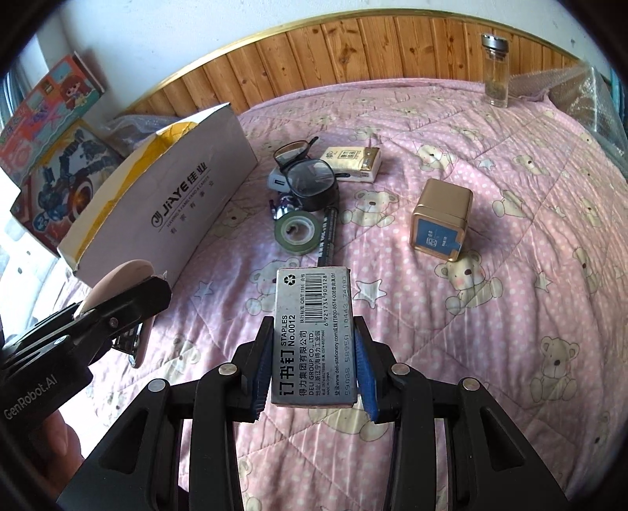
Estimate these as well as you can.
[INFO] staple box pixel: (314, 334)
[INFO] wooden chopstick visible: No.
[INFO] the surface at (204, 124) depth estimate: 25.7 cm.
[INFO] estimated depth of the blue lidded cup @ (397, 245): No blue lidded cup visible.
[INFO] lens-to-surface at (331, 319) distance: 11.0 cm.
